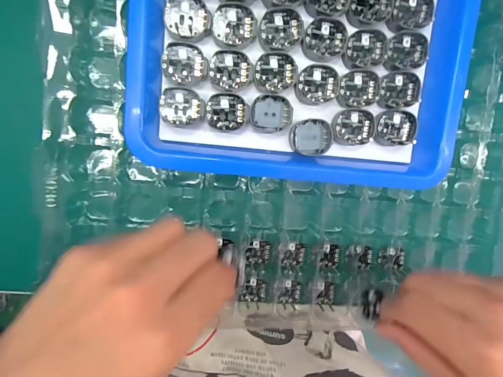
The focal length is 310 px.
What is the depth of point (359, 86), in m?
0.207
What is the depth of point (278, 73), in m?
0.198
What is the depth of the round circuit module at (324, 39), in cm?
20.0
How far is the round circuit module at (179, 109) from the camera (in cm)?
19.9
